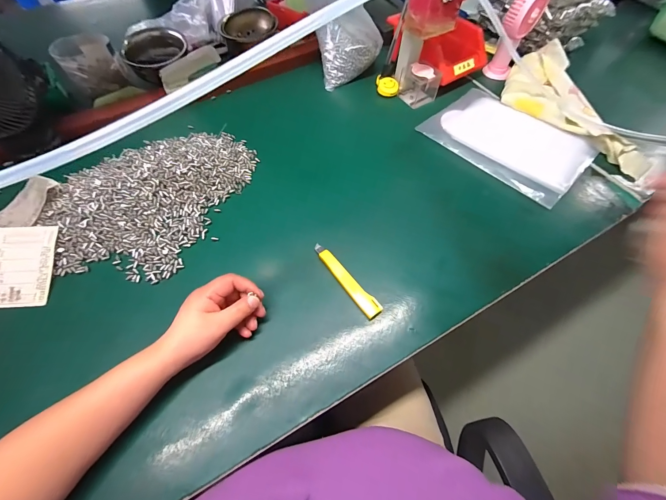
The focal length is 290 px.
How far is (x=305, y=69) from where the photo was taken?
2.080 ft

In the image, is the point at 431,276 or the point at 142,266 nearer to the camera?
the point at 142,266

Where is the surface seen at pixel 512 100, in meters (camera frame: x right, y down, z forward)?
(0.331, -0.277, 0.543)

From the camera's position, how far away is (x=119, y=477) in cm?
29.2

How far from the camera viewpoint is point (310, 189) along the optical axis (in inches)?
21.39

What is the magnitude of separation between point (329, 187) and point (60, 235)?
416 mm

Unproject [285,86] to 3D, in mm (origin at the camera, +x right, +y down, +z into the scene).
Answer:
(-102, -349, 625)

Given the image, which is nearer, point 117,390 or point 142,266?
point 117,390

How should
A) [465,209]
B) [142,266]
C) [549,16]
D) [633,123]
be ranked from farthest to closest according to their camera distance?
[633,123] → [549,16] → [465,209] → [142,266]

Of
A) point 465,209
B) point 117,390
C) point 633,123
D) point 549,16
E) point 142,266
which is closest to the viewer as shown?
point 117,390

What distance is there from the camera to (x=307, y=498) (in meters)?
0.301

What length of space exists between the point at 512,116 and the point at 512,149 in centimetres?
8.1

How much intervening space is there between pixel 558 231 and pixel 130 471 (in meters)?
0.611

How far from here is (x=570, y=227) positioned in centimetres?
43.6

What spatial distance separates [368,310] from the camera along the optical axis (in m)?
0.373

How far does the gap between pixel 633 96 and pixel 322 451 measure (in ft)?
4.408

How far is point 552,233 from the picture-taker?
0.439m

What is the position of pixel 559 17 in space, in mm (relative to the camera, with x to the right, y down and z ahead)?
(463, -476, 602)

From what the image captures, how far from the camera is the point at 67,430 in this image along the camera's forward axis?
268 mm

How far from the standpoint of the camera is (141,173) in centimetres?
46.1

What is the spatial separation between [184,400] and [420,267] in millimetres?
410

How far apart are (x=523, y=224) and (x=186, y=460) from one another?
0.544 meters
